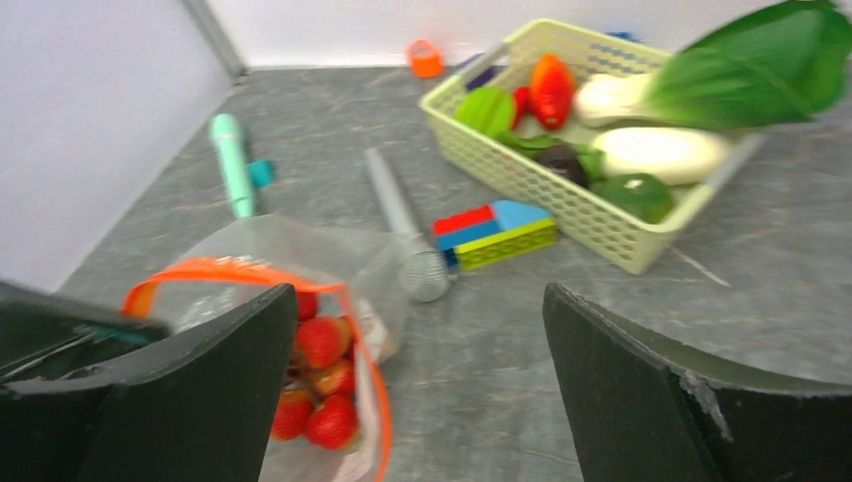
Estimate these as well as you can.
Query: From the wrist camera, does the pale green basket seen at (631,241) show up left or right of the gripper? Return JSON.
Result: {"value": "right"}
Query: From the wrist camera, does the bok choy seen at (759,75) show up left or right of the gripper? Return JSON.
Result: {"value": "right"}
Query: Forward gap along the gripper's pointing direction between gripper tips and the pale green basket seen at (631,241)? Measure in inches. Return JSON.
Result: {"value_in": 5.7}
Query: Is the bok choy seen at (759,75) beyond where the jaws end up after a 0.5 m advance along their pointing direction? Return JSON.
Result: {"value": false}
